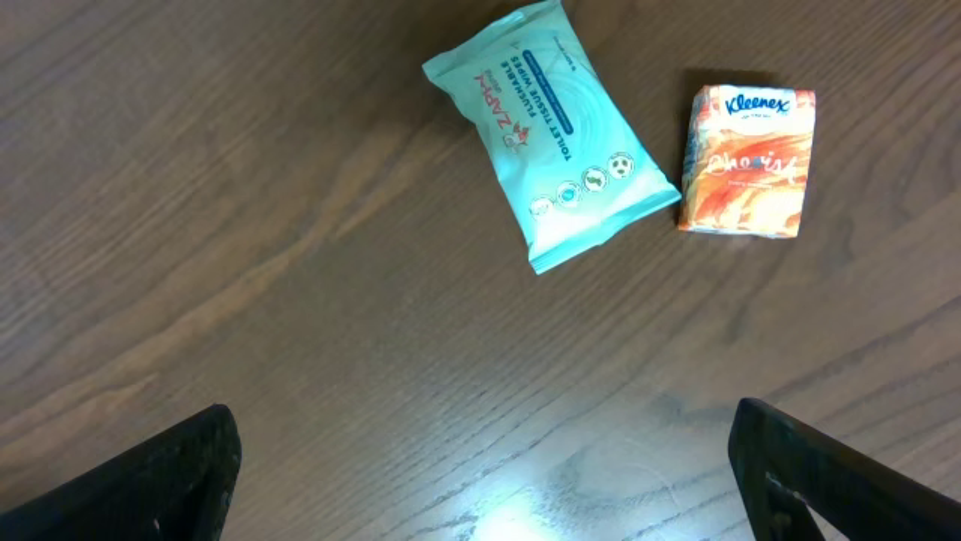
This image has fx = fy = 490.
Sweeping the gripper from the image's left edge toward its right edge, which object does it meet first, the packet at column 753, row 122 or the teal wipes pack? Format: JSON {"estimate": "the teal wipes pack"}
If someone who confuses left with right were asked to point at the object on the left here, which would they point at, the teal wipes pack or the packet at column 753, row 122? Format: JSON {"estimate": "the packet"}
